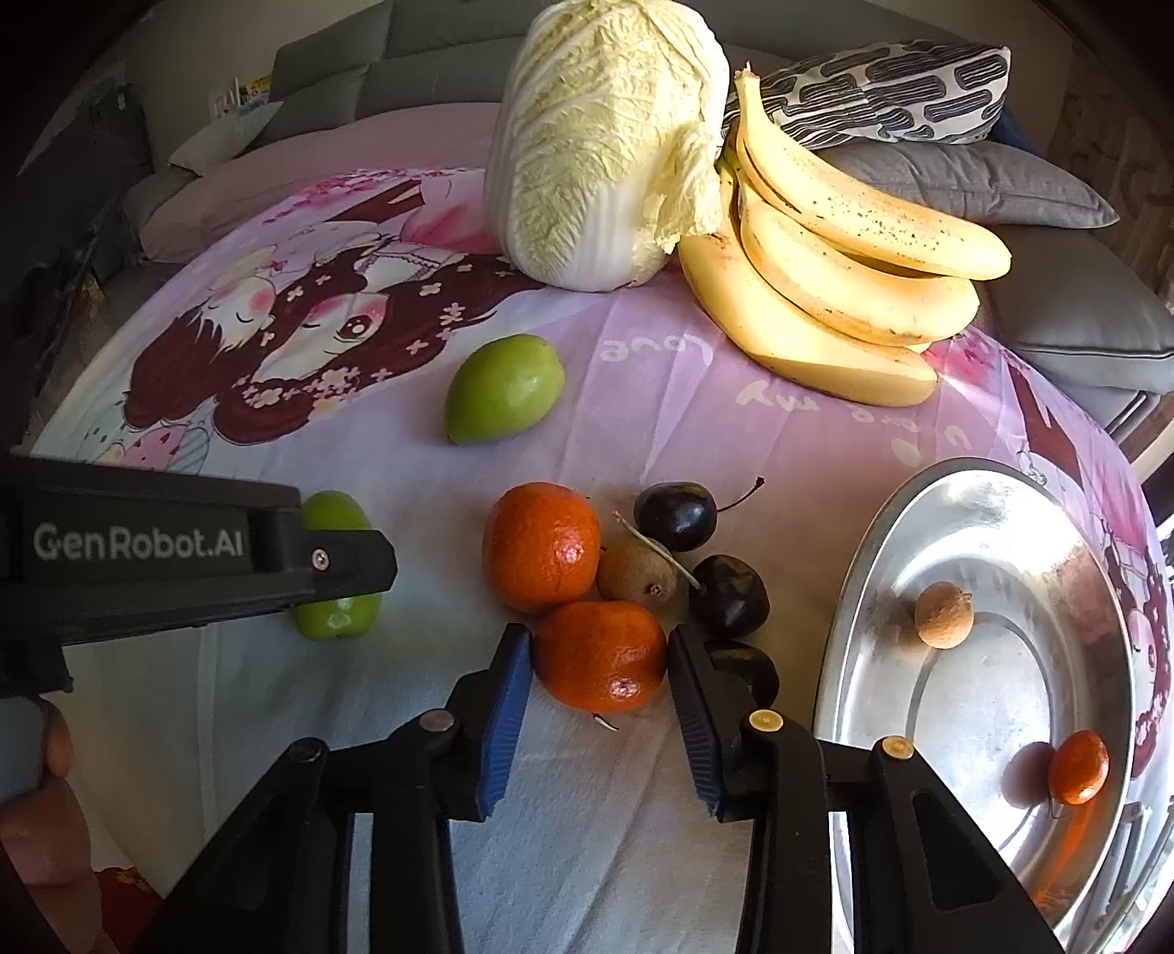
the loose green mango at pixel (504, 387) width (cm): 4.9
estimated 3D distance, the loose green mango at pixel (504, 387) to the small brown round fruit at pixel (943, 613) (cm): 18.5
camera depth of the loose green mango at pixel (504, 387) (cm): 16.0
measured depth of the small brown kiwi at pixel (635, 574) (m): 0.134
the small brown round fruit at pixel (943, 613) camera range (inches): 5.0
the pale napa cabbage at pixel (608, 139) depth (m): 0.133
